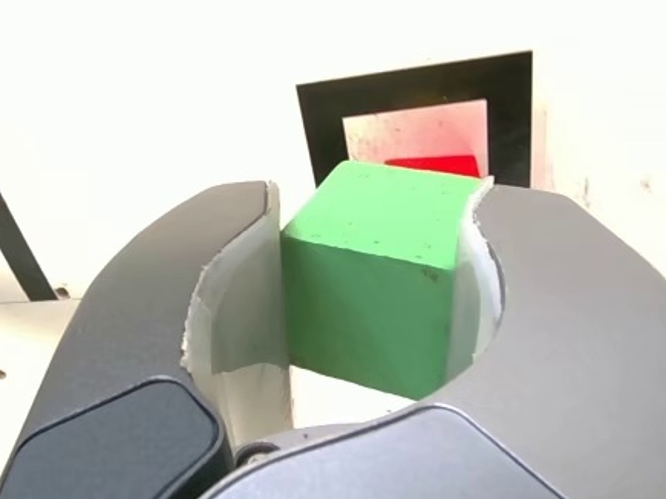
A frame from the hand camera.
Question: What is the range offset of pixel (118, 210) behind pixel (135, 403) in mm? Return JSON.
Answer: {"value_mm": 237}

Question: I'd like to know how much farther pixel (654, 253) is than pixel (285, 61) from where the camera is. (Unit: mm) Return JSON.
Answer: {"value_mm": 40}

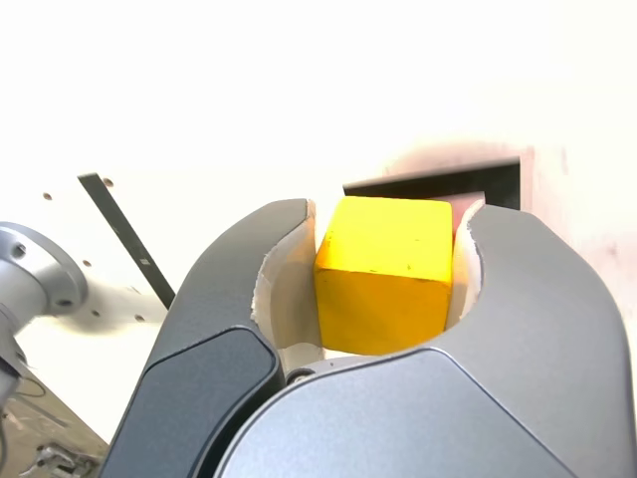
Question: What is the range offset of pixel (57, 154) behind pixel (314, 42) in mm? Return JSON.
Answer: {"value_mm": 80}

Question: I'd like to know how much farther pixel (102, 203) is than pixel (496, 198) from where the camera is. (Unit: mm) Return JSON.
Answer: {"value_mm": 72}

